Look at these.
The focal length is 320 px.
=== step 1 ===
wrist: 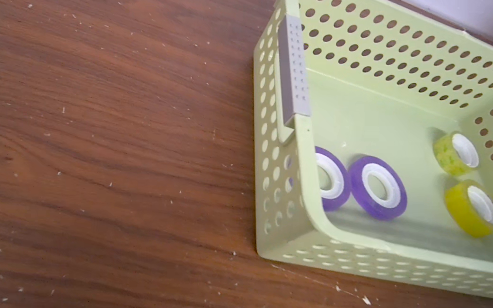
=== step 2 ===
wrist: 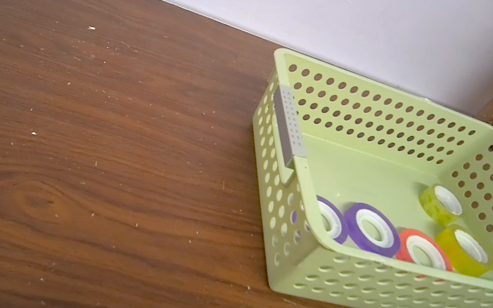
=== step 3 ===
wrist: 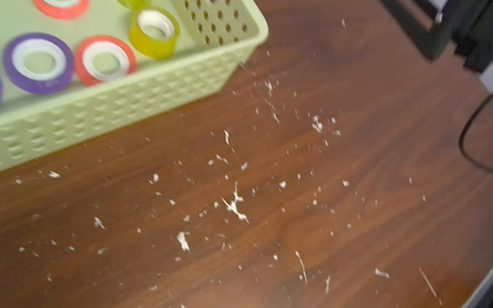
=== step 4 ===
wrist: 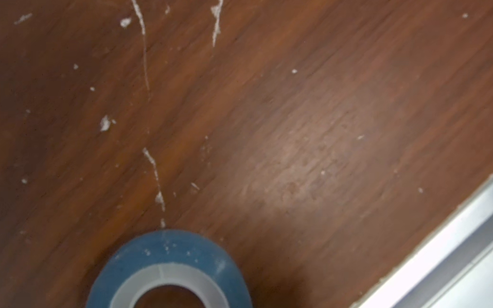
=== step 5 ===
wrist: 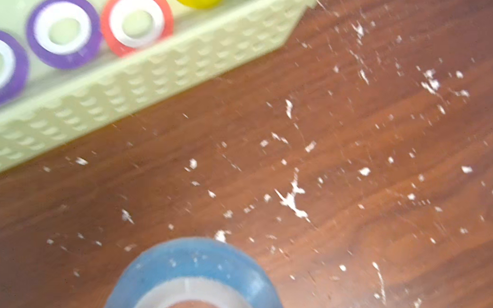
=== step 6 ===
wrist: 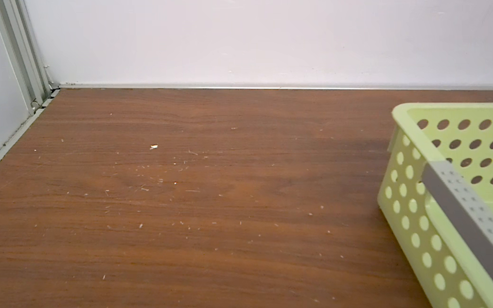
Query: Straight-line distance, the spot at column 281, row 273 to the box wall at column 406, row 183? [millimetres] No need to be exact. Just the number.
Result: 106
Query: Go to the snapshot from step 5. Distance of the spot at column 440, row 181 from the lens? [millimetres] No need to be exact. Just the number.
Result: 267
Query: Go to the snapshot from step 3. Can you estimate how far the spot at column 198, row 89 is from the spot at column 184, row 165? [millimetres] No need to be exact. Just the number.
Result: 67
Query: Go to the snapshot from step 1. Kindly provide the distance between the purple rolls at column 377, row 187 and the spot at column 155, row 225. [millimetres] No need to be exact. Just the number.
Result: 208
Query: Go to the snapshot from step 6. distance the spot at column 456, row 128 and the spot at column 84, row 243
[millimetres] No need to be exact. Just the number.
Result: 303
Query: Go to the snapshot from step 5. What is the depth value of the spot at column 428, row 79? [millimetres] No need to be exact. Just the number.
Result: 280
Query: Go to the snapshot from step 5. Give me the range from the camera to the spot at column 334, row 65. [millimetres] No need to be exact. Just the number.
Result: 265
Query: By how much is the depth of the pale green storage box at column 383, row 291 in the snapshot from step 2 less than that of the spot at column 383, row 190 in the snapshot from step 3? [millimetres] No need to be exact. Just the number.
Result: 149
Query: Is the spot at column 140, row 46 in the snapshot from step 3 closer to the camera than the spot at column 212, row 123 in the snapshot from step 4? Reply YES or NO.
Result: NO
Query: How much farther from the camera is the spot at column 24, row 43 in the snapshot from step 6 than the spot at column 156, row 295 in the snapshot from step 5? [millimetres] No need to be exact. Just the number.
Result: 325
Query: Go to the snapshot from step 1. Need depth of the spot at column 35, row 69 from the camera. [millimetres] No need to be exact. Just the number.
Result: 215
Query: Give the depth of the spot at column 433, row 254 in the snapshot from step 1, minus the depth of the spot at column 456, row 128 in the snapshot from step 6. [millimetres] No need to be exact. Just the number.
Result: -75
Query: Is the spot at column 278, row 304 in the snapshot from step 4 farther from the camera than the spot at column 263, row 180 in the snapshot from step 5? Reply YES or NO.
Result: NO
